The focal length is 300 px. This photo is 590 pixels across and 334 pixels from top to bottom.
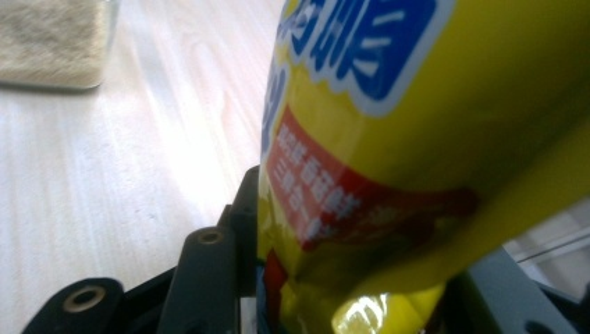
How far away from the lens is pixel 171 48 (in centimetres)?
26.7

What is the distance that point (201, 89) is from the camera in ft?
0.833

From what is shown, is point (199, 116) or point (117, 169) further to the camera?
point (199, 116)

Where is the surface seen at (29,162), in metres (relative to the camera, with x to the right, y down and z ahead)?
(-0.133, -0.002, 0.151)

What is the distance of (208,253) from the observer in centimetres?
6.9

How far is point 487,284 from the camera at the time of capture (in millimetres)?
61

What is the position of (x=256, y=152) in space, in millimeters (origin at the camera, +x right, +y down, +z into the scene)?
(-30, -12, 244)

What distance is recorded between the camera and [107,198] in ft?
0.527

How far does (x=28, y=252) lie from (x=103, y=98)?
0.106m

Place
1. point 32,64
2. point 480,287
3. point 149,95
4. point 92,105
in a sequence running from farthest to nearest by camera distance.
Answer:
point 149,95 > point 92,105 > point 32,64 > point 480,287

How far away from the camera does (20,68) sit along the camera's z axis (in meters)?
0.162

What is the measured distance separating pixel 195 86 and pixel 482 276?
0.797 feet

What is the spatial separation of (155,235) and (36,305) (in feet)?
0.175

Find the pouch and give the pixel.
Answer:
(388, 139)

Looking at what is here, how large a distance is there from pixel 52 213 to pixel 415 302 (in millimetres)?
162

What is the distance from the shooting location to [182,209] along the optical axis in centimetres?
18.0

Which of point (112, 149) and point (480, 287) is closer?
point (480, 287)

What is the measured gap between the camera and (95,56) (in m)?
0.180
